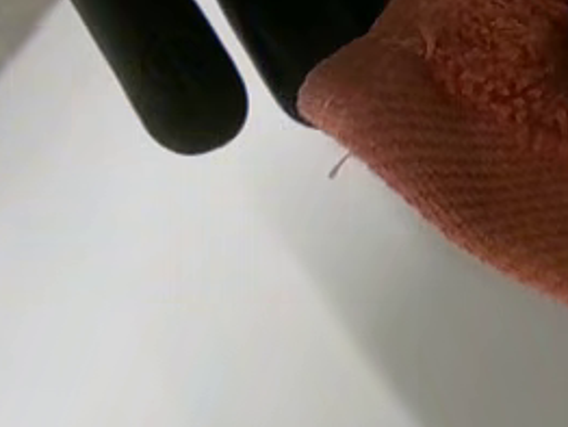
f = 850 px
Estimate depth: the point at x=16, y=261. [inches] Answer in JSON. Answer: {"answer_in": 17.0}
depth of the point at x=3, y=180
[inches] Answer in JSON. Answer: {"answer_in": 19.5}
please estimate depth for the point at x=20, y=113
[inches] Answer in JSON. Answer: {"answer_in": 20.9}
